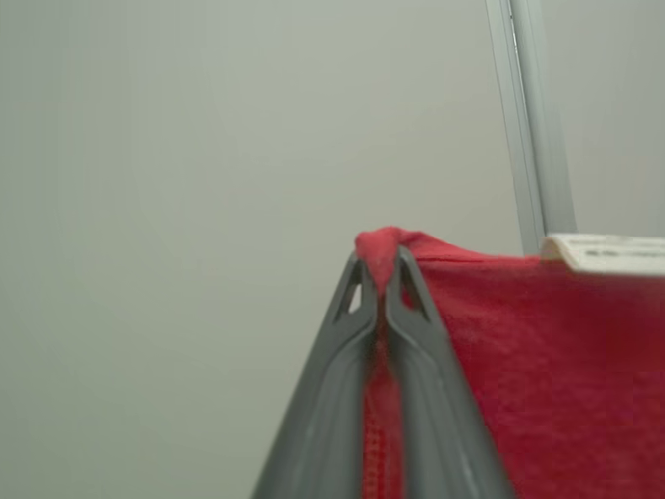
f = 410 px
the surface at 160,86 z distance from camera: 53.3 cm
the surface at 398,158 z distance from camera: 52.8 cm
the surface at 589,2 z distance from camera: 51.2 cm
